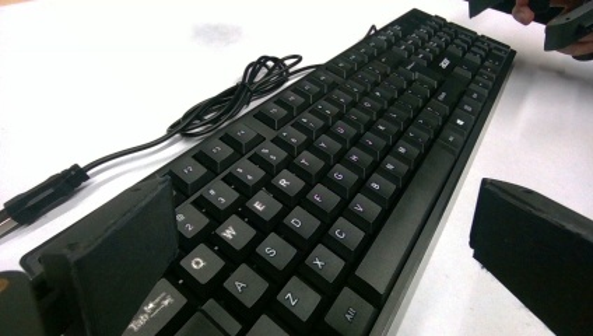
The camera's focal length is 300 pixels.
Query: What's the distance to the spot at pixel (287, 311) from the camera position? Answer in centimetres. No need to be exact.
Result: The scene depth at the spot at pixel (287, 311) is 12cm.
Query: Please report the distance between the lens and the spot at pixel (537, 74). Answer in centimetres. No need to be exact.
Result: The distance from the camera to the spot at pixel (537, 74) is 33cm.
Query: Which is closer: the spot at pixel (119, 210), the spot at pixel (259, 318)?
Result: Measured from the camera, the closer of the spot at pixel (119, 210) and the spot at pixel (259, 318) is the spot at pixel (119, 210).
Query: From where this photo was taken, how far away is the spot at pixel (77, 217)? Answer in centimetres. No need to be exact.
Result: The range from the camera to the spot at pixel (77, 217) is 15cm.
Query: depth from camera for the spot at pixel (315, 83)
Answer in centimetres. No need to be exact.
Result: Measured from the camera, the spot at pixel (315, 83) is 22cm away.
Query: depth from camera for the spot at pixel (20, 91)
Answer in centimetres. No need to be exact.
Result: The range from the camera to the spot at pixel (20, 91) is 20cm.
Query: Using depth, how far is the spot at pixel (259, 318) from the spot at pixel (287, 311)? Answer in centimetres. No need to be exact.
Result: The segment joining the spot at pixel (259, 318) and the spot at pixel (287, 311) has a length of 1cm.
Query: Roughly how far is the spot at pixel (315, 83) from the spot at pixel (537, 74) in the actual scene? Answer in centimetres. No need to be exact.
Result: The segment joining the spot at pixel (315, 83) and the spot at pixel (537, 74) has a length of 28cm.
